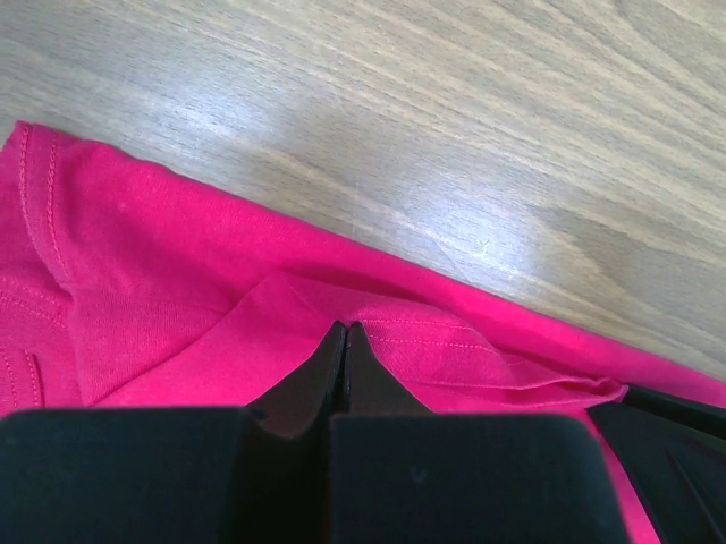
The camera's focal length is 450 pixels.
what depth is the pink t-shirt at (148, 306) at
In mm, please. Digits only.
168
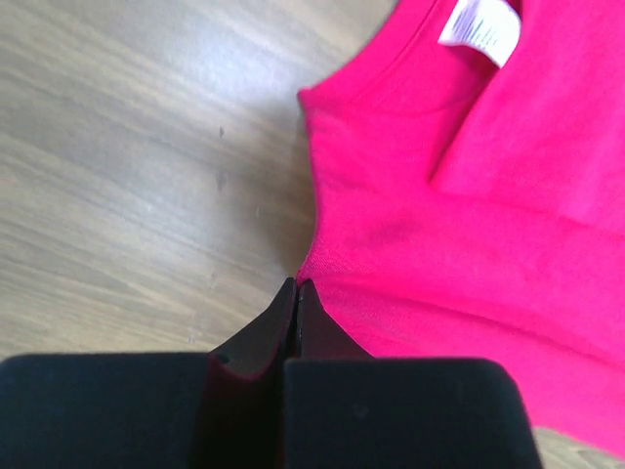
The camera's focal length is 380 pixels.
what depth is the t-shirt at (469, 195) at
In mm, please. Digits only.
227
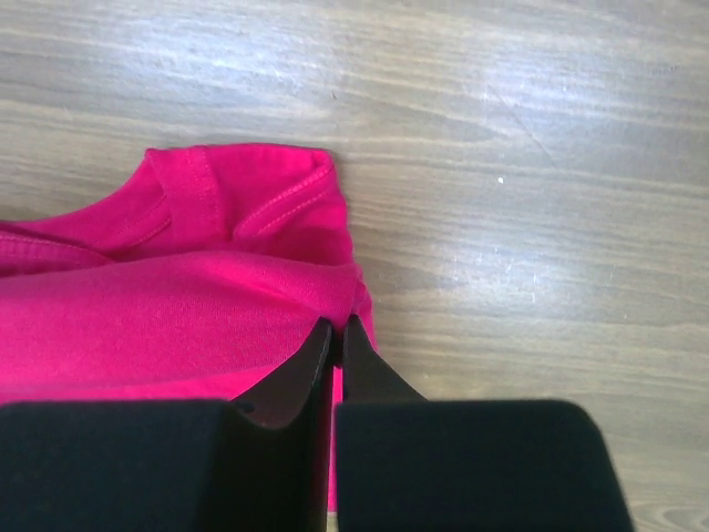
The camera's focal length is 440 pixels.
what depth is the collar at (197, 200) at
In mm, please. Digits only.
205
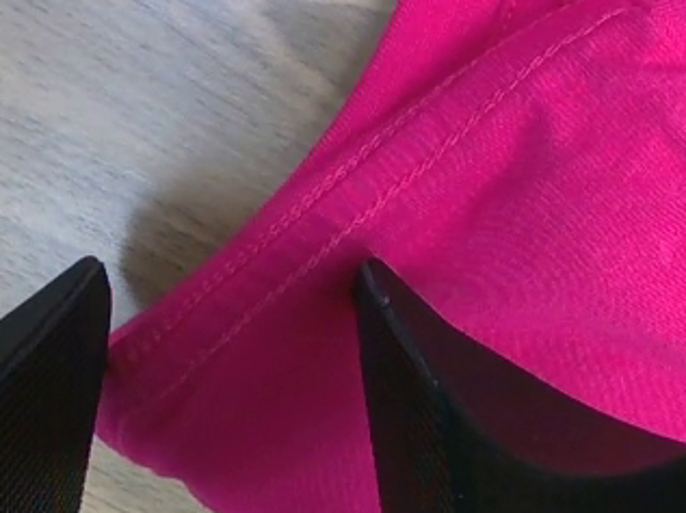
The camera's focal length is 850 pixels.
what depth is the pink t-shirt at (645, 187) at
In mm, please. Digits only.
147
